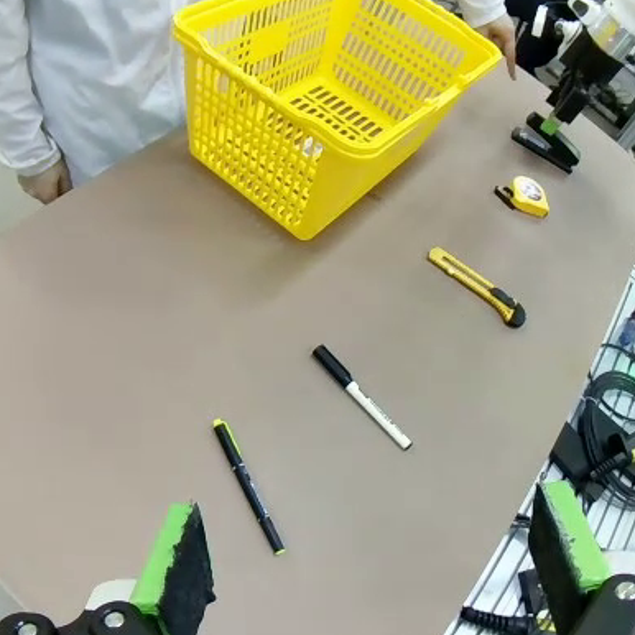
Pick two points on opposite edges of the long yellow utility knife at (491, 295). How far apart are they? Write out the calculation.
Physical size ≈ 14.2 cm
Endpoints: (434, 249), (522, 321)
Apparent size = √((522 − 434)² + (321 − 249)²) = 114 px
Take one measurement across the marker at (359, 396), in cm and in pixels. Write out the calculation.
Physical size ≈ 13.7 cm
Endpoints: (316, 347), (406, 448)
Apparent size = √((406 − 316)² + (448 − 347)²) = 135 px
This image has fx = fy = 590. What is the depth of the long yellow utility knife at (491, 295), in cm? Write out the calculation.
Distance = focal length × physical size ÷ apparent size = 590 × 14.2 ÷ 114 = 73.5 cm
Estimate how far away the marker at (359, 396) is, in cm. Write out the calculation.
Distance = focal length × physical size ÷ apparent size = 590 × 13.7 ÷ 135 = 59.9 cm
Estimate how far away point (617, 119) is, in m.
3.155
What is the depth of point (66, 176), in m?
0.818
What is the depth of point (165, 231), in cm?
62.8
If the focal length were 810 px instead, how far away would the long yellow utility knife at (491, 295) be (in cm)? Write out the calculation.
Distance = focal length × physical size ÷ apparent size = 810 × 14.2 ÷ 114 = 100.9 cm
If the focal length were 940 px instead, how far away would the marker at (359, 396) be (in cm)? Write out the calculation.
Distance = focal length × physical size ÷ apparent size = 940 × 13.7 ÷ 135 = 95.4 cm
